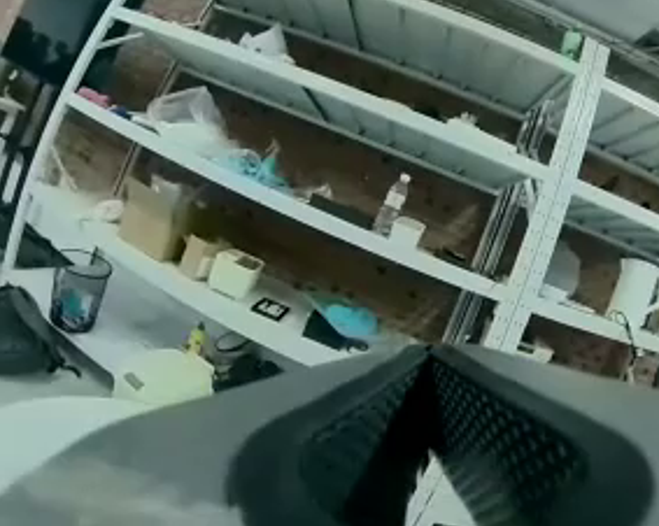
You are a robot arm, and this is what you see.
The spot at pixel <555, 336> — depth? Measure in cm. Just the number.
156.9
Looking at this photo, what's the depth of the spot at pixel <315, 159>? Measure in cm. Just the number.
169.3
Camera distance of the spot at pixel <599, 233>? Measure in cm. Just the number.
141.6
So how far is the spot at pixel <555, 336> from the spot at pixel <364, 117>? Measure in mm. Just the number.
1415
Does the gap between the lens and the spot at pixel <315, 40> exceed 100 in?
No.
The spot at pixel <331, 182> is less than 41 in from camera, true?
No.
